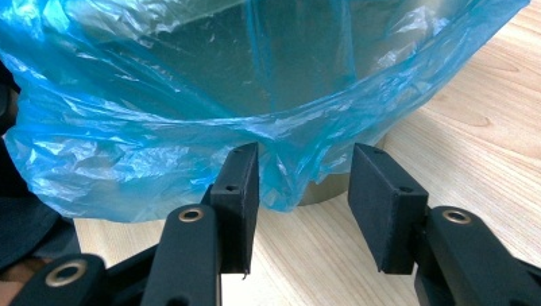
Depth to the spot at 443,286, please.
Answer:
62 mm
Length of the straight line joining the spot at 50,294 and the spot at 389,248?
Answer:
74 mm
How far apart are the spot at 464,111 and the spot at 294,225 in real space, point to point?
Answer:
175 mm
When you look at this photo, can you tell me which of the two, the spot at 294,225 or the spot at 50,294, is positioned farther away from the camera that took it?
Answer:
The spot at 294,225
